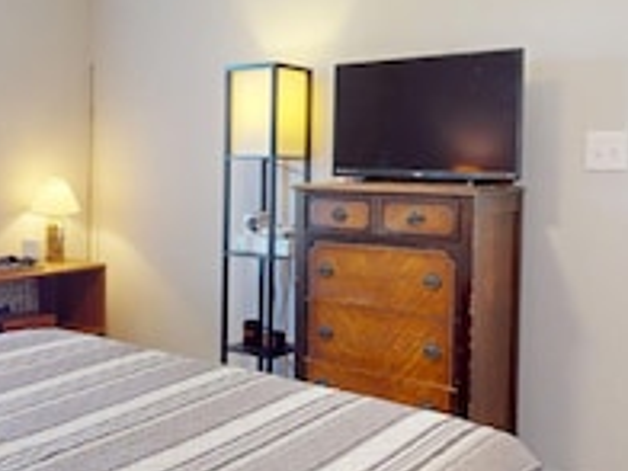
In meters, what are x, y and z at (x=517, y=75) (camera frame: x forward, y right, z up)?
(2.68, 0.66, 0.54)

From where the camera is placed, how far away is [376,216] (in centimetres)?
270

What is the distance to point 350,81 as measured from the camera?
304 centimetres

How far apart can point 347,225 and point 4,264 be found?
1.75 m

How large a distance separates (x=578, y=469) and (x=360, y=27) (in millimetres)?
1824

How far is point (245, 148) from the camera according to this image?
3411 millimetres

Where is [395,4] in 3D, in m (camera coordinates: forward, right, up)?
(3.12, 0.30, 0.92)

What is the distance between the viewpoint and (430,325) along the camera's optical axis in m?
2.63

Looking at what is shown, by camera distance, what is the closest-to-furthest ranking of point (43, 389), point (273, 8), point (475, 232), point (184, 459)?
point (184, 459) < point (43, 389) < point (475, 232) < point (273, 8)

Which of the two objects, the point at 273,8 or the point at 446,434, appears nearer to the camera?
the point at 446,434

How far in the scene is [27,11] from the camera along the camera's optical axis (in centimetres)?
376

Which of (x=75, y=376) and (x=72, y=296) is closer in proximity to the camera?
(x=75, y=376)

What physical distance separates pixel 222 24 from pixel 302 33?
45 centimetres

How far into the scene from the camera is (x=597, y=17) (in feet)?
8.97

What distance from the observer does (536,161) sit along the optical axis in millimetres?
2886

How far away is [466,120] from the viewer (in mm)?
2788

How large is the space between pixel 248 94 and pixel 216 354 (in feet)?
4.11

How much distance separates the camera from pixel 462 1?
2.98m

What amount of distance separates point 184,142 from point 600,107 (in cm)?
189

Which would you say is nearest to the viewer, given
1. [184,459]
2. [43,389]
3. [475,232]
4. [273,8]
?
[184,459]

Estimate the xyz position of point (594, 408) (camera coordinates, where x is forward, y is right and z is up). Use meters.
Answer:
(2.86, 0.93, -0.58)

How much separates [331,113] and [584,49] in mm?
1026
